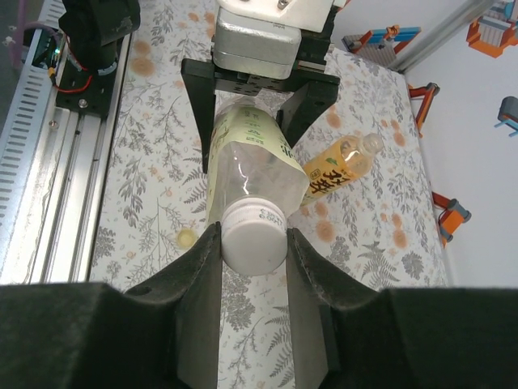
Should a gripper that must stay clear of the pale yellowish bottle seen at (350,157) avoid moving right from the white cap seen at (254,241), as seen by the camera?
yes
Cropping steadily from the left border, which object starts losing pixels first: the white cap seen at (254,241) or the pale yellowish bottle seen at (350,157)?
the white cap
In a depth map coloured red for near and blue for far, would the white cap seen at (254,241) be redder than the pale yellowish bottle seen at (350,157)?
yes
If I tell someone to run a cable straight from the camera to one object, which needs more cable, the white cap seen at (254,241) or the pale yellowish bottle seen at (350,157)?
the pale yellowish bottle
